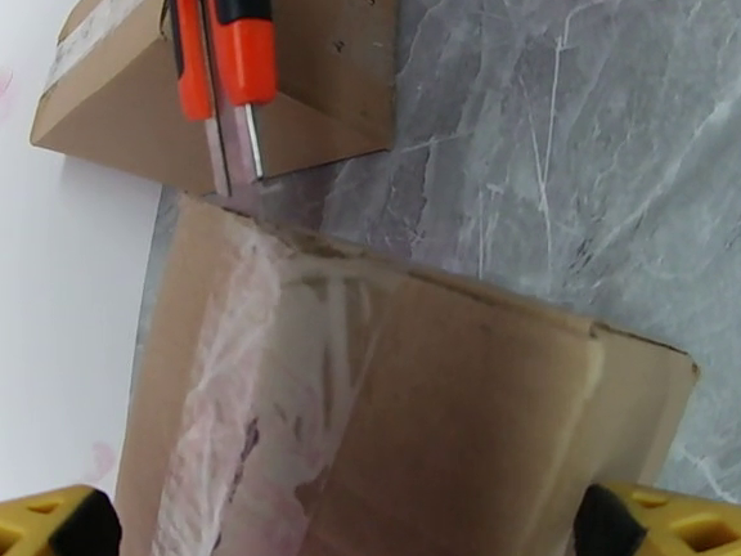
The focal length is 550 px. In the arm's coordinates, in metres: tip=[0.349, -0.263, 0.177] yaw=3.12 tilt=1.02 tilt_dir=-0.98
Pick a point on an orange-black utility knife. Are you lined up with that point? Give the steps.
Orange-black utility knife: pixel (232, 19)
Where the gripper would land if lowered straight down: (612, 444)
Offset right in the image: about -0.017 m
Offset up in the image: about 0.105 m
Image right, in the arm's axes = (cos(yaw), sin(yaw)) = (cos(3.12), sin(3.12)) = (-1.000, 0.022)
Image up, in the arm's axes = (-sin(yaw), cos(yaw)) = (-0.022, -1.000)
Move = offset right * image right + offset up * image up = -0.017 * (-1.000, 0.022) + 0.105 * (-0.022, -1.000) = (0.015, -0.105) m
New position = tip + move = (0.349, -0.263) + (0.015, -0.105) = (0.364, -0.368) m
Distance to move = sqrt(0.015^2 + (-0.105)^2) = 0.106 m
Lined up (within 0.02 m)? 0.106 >= 0.02, so no
